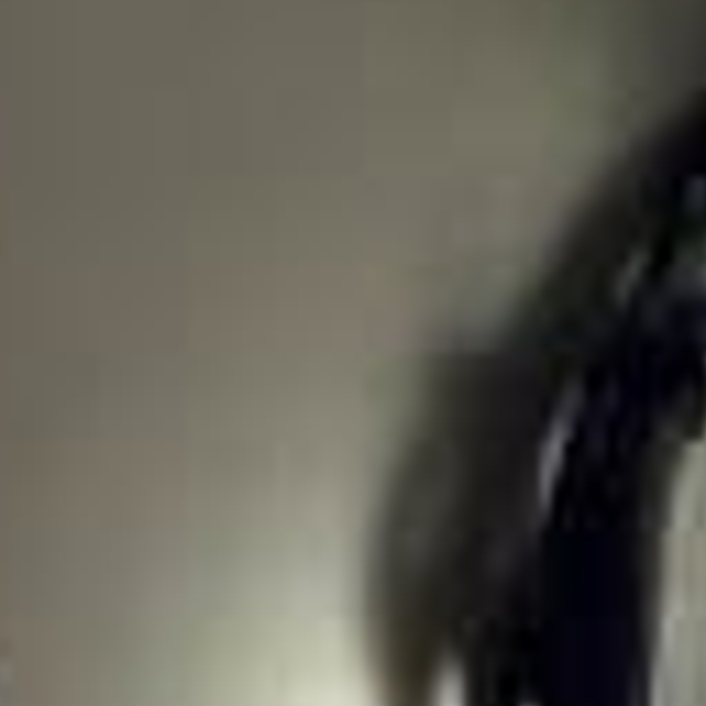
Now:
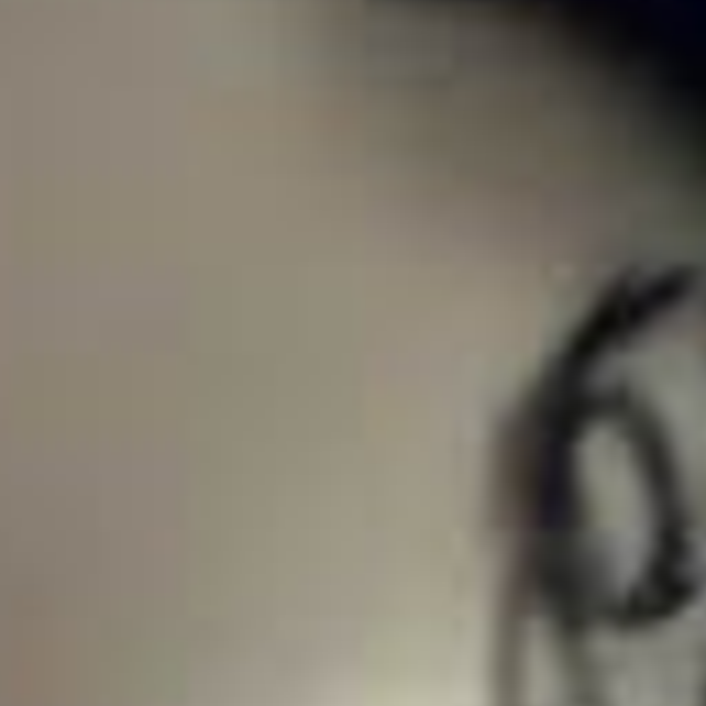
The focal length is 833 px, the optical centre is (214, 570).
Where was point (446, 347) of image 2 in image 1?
[228, 157]
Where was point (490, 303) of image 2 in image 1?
[408, 16]
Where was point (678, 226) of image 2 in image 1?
out of view
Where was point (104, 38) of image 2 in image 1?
out of view
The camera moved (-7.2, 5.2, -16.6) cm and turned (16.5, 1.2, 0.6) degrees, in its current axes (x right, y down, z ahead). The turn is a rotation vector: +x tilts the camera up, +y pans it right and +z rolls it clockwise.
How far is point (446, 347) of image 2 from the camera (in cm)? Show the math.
In image 1: (228, 157)
Lens distortion: too large to triangulate
Depth by eye ≈ 24.6 cm
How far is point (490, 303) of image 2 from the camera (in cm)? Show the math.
In image 1: (408, 16)
Lens distortion: too large to triangulate
Depth by eye ≈ 25.8 cm
